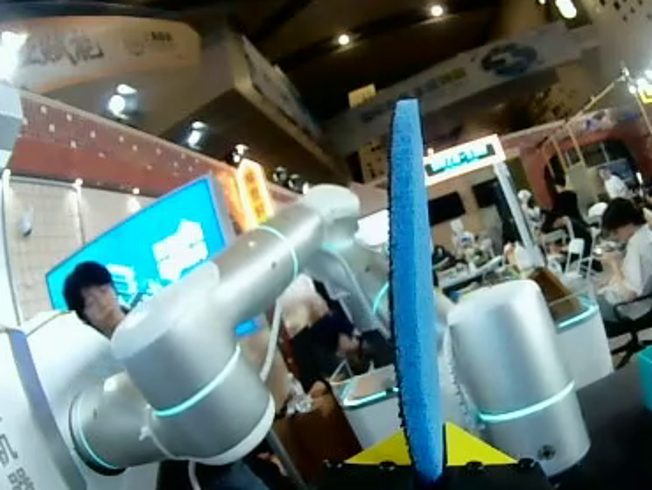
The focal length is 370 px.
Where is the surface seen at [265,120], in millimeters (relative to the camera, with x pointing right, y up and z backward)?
(-953, 1780, -5157)

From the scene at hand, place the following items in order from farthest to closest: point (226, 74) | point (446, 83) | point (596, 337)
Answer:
point (446, 83)
point (226, 74)
point (596, 337)

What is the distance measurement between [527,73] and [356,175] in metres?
4.04

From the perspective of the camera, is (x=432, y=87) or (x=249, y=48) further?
(x=432, y=87)

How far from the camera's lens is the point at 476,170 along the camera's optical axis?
21.760ft

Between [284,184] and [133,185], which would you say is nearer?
[133,185]

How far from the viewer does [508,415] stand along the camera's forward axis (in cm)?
26.5

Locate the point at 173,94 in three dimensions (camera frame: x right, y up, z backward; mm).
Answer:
(-1860, 1727, -3815)

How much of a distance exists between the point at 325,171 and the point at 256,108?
9.429 ft

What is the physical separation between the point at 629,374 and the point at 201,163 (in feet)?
15.67

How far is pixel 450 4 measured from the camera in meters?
5.14

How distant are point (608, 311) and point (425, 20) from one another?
5.75m

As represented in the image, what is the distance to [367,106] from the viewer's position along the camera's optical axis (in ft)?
23.05

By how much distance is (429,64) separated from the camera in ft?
22.07

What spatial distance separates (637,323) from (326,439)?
1902 mm

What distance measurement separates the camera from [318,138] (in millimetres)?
7203

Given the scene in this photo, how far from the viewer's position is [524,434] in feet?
0.83

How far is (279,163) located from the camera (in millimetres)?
6507

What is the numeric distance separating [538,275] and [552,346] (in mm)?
1323

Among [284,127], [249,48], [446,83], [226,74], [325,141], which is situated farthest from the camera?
[325,141]

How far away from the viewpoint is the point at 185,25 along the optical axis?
386.8 cm

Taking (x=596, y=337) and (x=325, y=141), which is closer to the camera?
(x=596, y=337)

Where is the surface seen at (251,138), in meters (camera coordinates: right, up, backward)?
(-1.188, 1.590, -5.393)
